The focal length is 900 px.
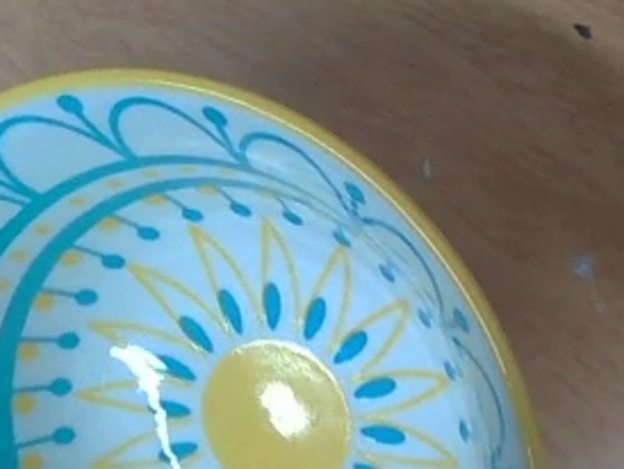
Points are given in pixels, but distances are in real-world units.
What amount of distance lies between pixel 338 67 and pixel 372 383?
59 mm

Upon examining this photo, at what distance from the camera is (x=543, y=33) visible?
0.156 meters

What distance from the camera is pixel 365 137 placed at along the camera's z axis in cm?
17.0

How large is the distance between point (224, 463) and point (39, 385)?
3.7 centimetres

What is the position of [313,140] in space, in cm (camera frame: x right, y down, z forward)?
(0.0, -1.1, 11.2)

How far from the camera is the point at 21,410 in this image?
0.565ft

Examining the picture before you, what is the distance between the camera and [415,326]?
154 millimetres

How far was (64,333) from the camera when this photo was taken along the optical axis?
173mm

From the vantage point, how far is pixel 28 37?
0.198 m

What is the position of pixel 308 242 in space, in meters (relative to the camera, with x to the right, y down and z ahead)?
(0.000, 0.002, 0.158)

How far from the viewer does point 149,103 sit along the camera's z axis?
0.415ft

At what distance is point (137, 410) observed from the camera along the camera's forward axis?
0.584 feet

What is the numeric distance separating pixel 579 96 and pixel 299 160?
59 mm

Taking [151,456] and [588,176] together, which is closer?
[588,176]

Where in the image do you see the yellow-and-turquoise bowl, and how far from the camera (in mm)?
(167, 458), 178 mm

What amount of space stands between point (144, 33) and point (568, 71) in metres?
0.084
